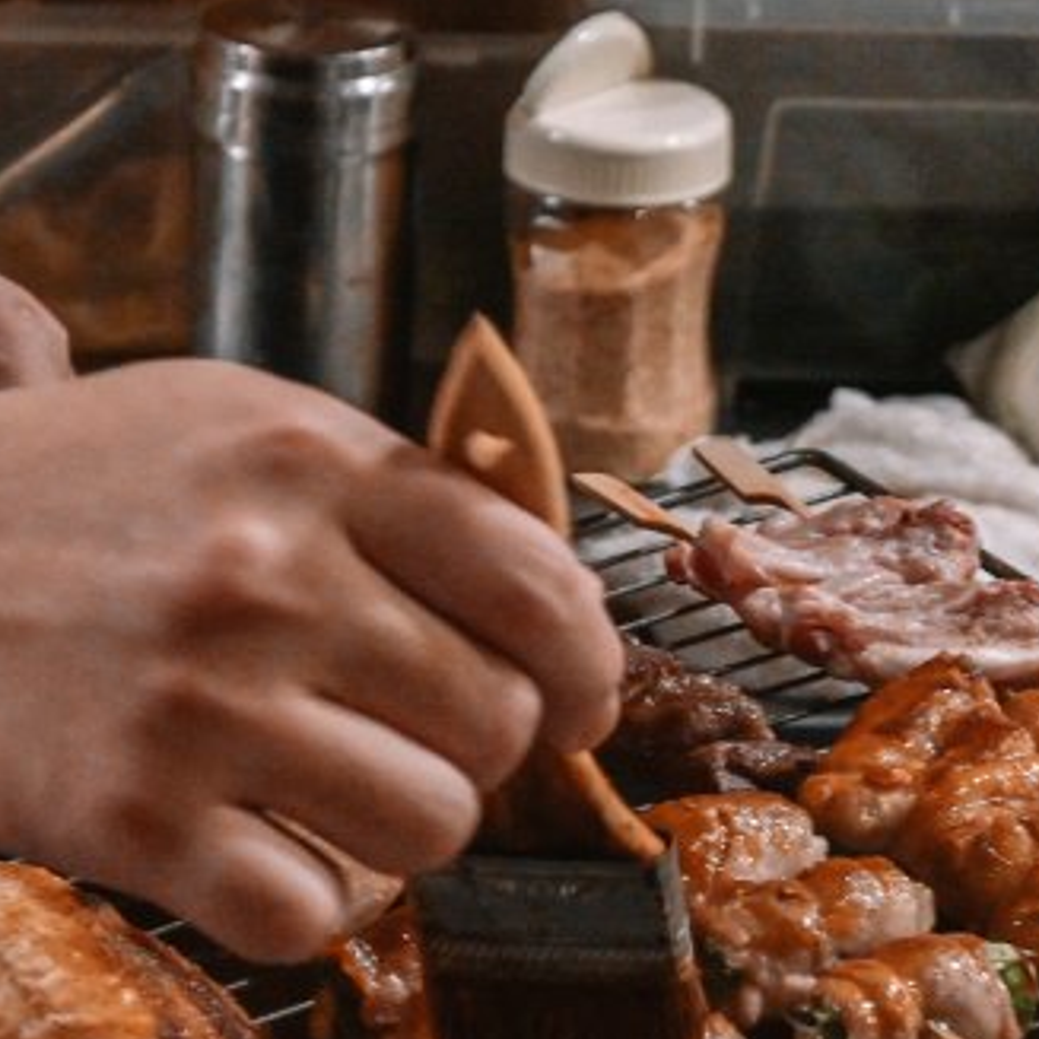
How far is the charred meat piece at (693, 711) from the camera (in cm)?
224.0
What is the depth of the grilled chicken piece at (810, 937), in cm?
198.7
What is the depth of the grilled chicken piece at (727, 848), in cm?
207.8
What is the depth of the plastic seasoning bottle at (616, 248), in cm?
293.9
